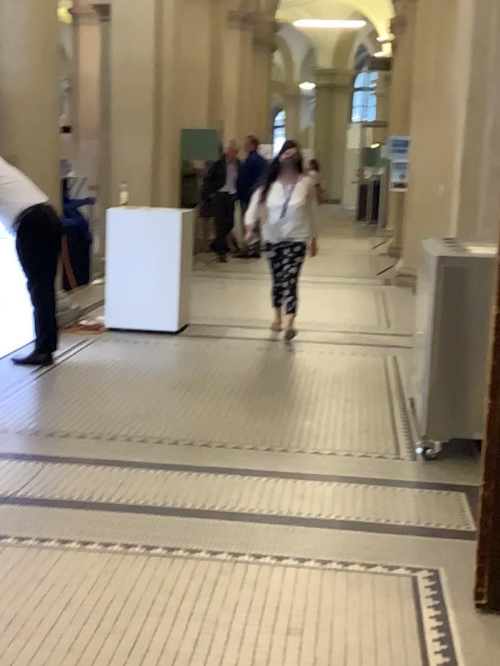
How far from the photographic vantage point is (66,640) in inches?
122

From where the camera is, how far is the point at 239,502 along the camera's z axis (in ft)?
14.6

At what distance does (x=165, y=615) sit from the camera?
10.8 ft

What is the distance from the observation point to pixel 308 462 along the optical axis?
4861 millimetres

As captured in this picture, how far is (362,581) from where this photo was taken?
366cm

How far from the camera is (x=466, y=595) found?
138 inches
